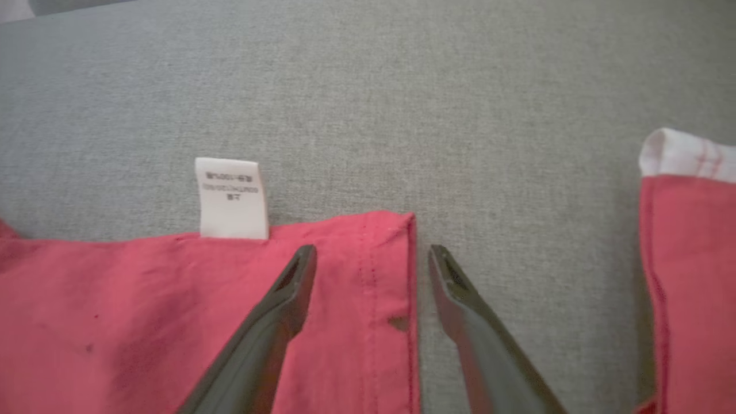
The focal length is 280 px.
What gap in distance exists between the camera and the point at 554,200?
132 mm

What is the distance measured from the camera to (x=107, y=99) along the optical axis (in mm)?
152

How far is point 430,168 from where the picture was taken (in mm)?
133

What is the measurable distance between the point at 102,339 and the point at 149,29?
18.7cm

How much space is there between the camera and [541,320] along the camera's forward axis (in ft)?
0.383

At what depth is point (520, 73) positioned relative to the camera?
153 millimetres

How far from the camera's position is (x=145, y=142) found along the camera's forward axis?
0.469 feet

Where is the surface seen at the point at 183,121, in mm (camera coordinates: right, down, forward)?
(-98, -57, 147)

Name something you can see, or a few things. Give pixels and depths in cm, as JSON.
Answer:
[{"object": "care label", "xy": [232, 199], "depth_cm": 12.2}]

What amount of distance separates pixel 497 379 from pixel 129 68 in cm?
23.2

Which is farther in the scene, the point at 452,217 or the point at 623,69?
the point at 623,69

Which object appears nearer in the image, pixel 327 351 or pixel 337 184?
pixel 327 351

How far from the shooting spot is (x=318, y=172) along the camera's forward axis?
0.133m

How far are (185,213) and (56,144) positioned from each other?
0.091 metres

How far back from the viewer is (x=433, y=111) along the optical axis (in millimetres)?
143

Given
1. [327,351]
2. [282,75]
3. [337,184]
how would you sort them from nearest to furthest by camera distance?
[327,351] < [337,184] < [282,75]

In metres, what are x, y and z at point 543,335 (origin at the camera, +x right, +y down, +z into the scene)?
(0.072, 0.043, 0.115)

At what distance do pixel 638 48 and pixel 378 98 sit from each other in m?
0.170
